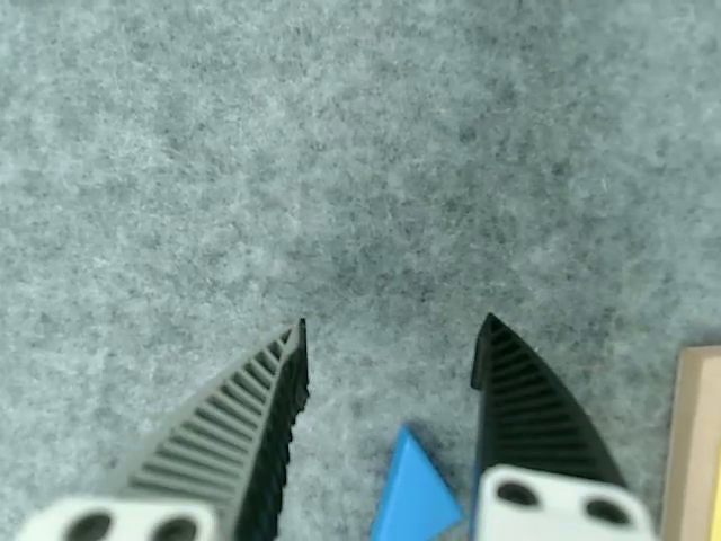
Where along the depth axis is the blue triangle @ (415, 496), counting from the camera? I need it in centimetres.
14.3
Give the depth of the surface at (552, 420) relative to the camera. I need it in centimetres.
8.9
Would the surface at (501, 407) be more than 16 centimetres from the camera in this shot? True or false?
false
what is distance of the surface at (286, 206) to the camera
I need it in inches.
5.3
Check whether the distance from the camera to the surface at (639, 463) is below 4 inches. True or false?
false
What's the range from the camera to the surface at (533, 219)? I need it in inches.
5.6
